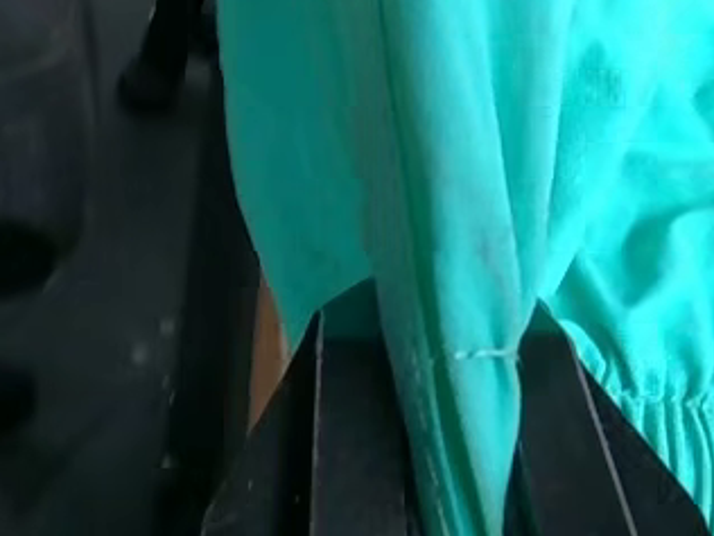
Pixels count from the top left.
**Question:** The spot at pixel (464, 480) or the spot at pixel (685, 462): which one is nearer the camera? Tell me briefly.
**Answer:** Looks like the spot at pixel (464, 480).

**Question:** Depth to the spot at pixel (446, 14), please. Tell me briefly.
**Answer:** About 7.2 cm.

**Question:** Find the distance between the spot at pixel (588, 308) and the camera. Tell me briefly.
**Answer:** 12.3 cm or so.

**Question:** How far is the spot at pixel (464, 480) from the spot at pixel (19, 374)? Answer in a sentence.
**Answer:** That's roughly 80.0 cm.

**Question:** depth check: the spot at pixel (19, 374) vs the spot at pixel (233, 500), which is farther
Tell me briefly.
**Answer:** the spot at pixel (19, 374)

